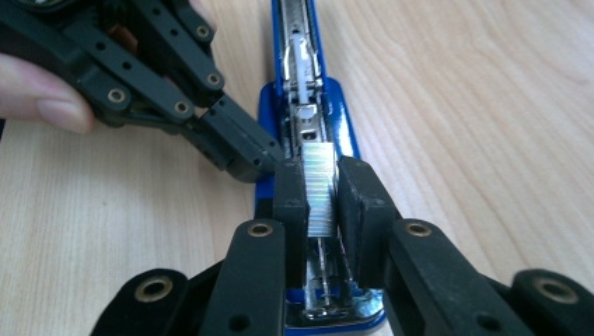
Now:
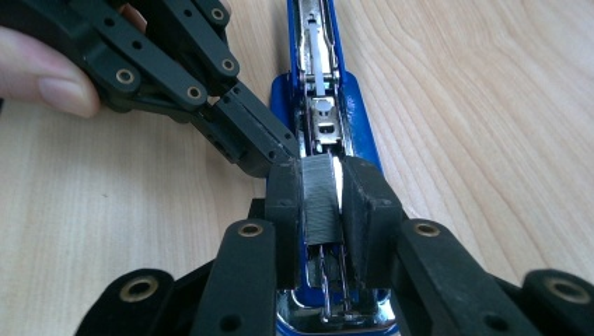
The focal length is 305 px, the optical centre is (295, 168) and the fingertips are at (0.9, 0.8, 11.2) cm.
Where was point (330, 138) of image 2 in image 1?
[313, 145]
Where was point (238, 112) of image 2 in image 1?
[224, 123]
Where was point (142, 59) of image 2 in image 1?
[131, 79]
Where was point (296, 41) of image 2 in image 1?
[280, 51]
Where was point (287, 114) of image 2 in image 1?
[275, 121]
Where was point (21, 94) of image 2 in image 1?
[22, 114]
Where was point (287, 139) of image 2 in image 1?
[272, 146]
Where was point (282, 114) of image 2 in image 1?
[269, 121]
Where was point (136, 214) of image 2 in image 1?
[134, 220]
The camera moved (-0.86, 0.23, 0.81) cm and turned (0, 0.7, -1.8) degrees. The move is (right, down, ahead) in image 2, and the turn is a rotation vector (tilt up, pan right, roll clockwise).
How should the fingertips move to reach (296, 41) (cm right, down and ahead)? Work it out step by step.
In image 1: (280, 51)
Lens distortion: small
With the camera's turn undone = (280, 51) rotated by (0, -0.7, 1.8) degrees = (280, 50)
Disparity in x = 280 - 296 = -16 px
Pixels from centre = 280 - 295 = -15 px
Depth = (focal length * move right - pixels from centre * move ahead) / disparity = (305 * (-0.86) - (-15) * 0.81) / (-16) = (-262.3 - (-12.15)) / (-16) = -250.15 / (-16) = 15.6 cm
Right of the camera = (x - centre x) * depth / focal length = (296 - 295) * 15.6 / 305 = 0.1 cm
Down from the camera = (y - centre y) * depth / focal length = (41 - 168) * 15.6 / 305 = -6.5 cm
From the fingertips = (right, down, depth) - fingertips = (0.1, -6.5, 15.6) - (0.9, 0.8, 11.2) = (-0.8, -7.3, 4.4) cm
If I closed now, would that point be between the fingertips? no
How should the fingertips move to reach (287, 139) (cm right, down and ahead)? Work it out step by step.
In image 1: (272, 146)
Lens distortion: small
With the camera's turn undone = (272, 146) rotated by (0, -0.7, 1.8) degrees = (269, 145)
Disparity in x = 269 - 287 = -18 px
Pixels from centre = 269 - 295 = -26 px
Depth = (focal length * move right - pixels from centre * move ahead) / disparity = (305 * (-0.86) - (-26) * 0.81) / (-18) = (-262.3 - (-21.06)) / (-18) = -241.24 / (-18) = 13.4 cm
Right of the camera = (x - centre x) * depth / focal length = (287 - 295) * 13.4 / 305 = -0.4 cm
Down from the camera = (y - centre y) * depth / focal length = (139 - 168) * 13.4 / 305 = -1.3 cm
From the fingertips = (right, down, depth) - fingertips = (-0.4, -1.3, 13.4) - (0.9, 0.8, 11.2) = (-1.3, -2.1, 2.2) cm
If I closed now, would that point be between the fingertips? no
